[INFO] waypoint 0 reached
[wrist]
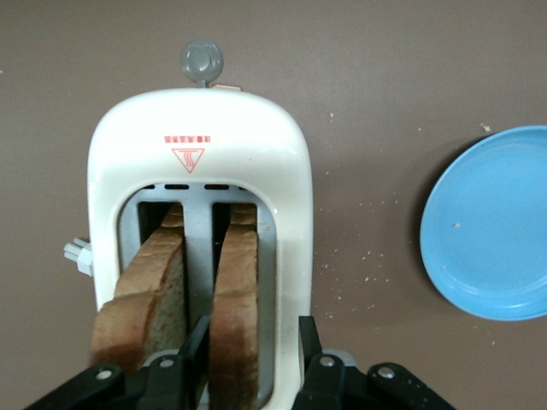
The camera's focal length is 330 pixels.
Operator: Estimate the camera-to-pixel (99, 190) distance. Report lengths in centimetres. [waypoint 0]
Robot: The depth is 17.8cm.
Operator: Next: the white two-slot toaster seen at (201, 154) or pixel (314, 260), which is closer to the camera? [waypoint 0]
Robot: The closer one is the white two-slot toaster seen at (201, 154).
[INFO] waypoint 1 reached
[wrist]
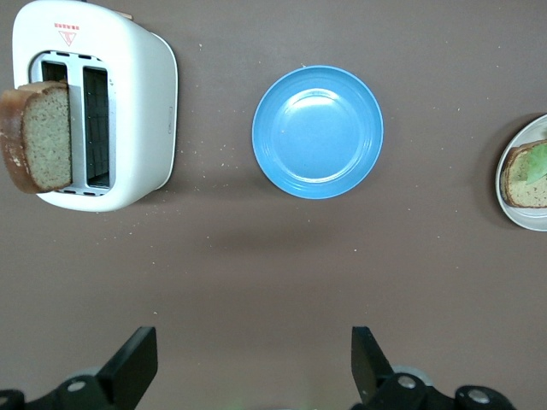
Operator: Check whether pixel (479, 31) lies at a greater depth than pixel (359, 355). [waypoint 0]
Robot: No
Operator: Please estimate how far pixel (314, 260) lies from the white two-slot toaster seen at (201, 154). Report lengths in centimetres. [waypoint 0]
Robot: About 21.6cm, straight-line.
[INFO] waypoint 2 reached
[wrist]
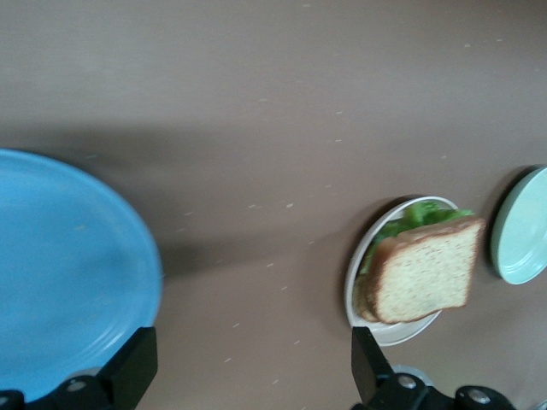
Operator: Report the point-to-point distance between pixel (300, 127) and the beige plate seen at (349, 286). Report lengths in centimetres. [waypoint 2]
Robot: They're about 18.6cm apart.
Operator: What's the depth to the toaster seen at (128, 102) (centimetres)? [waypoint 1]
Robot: It's 35.3cm away.
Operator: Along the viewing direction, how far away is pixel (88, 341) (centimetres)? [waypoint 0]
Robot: The depth is 37.6cm.
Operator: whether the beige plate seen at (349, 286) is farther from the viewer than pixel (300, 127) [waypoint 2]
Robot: Yes
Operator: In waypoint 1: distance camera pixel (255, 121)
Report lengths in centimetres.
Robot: Somewhere near 49.3cm.
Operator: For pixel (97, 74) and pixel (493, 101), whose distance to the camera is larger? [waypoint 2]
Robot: I think pixel (493, 101).
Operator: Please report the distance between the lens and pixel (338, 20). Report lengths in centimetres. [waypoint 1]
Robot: 47.7cm or so.
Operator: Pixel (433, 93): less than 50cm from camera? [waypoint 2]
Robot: Yes
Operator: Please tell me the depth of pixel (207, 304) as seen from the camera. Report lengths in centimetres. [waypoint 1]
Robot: 60.3cm, roughly.
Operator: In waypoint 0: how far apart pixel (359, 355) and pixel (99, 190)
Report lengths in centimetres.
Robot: Approximately 33.1cm.
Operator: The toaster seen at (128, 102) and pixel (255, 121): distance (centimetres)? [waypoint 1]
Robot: Roughly 19.1cm in a straight line.
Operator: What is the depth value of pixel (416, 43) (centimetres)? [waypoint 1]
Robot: 48.9cm.
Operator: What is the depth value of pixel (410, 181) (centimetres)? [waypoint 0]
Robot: Roughly 33.8cm.
